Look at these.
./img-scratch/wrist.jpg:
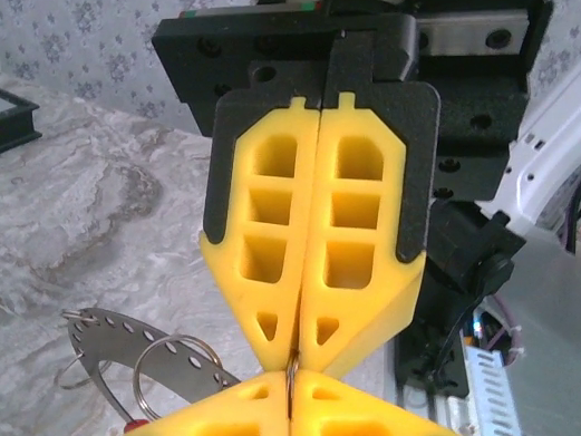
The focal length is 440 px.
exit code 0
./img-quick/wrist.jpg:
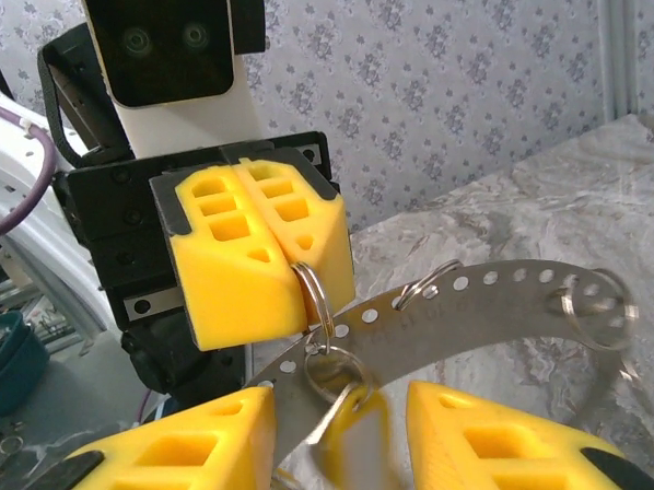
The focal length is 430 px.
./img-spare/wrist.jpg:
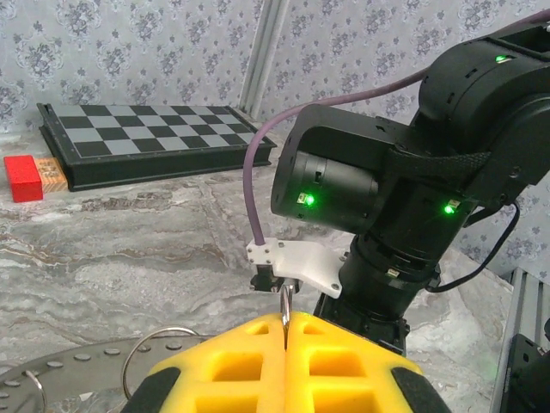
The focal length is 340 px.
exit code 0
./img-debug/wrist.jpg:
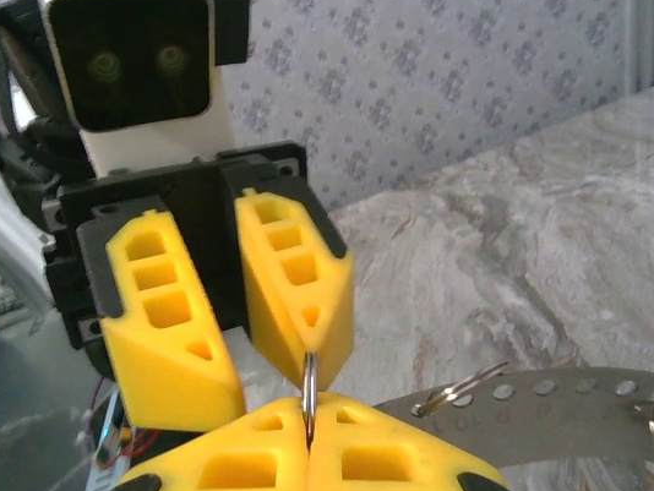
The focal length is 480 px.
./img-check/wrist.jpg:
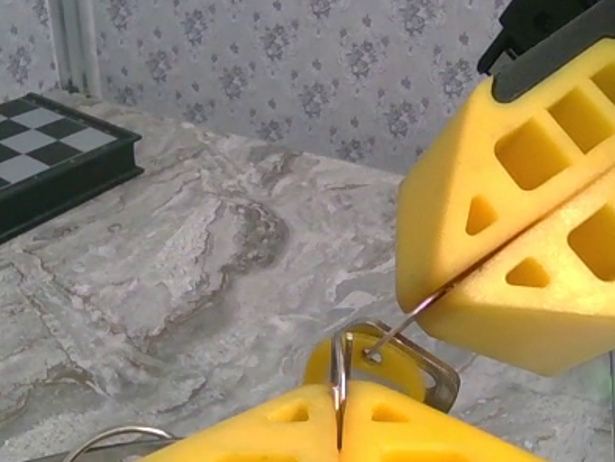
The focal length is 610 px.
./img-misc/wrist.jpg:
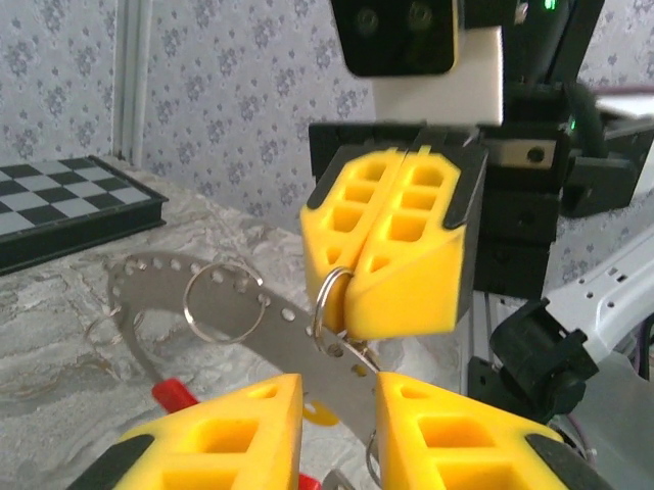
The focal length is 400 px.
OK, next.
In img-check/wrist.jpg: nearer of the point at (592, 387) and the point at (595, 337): the point at (595, 337)
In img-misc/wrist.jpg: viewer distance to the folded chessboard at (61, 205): 51cm
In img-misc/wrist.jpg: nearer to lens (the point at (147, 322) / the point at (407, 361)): the point at (147, 322)
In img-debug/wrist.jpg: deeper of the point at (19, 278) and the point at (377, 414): the point at (19, 278)
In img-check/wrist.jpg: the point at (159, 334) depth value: 46cm
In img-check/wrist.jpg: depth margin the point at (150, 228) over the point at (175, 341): 11cm
